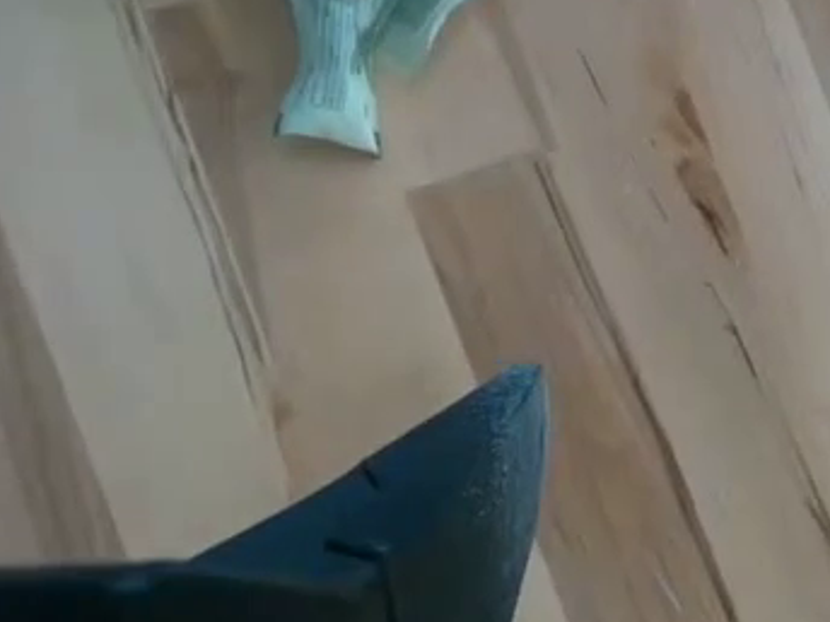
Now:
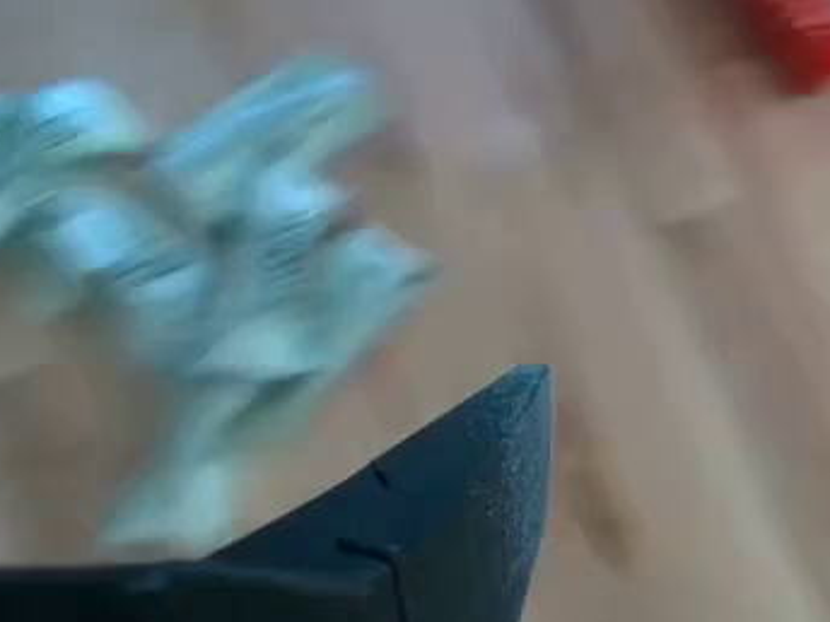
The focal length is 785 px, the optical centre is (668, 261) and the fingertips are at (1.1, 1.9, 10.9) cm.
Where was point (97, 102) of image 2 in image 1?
out of view
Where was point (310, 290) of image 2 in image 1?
out of view
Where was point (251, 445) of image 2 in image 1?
[385, 71]
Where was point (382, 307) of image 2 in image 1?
out of view
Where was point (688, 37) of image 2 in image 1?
out of view
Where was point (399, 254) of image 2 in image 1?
out of view
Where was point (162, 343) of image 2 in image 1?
out of view
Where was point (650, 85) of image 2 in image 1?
out of view
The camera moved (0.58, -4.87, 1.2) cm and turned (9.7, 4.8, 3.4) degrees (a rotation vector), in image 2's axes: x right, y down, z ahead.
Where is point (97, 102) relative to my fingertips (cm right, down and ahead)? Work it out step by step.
Same point in image 1: out of view, so can't triangulate
Estimated depth: about 19.9 cm
Right of the camera: about -14.7 cm
Down from the camera: about -4.1 cm
Offset = (right, down, depth) - fingertips = (-14.7, -4.1, 19.9) - (1.1, 1.9, 10.9) = (-15.8, -6.0, 9.0) cm
Would closing now pinch that exact spot? no
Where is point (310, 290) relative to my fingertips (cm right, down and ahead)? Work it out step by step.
Same point in image 1: out of view, so can't triangulate
Estimated depth: about 19.9 cm
Right of the camera = (x - centre x) * depth / focal length = (310 - 668) * 19.9 / 785 = -9.1 cm
Down from the camera = (y - centre y) * depth / focal length = (290 - 261) * 19.9 / 785 = 0.7 cm
Offset = (right, down, depth) - fingertips = (-9.1, 0.7, 19.9) - (1.1, 1.9, 10.9) = (-10.2, -1.2, 9.0) cm
Would closing now pinch that exact spot? no
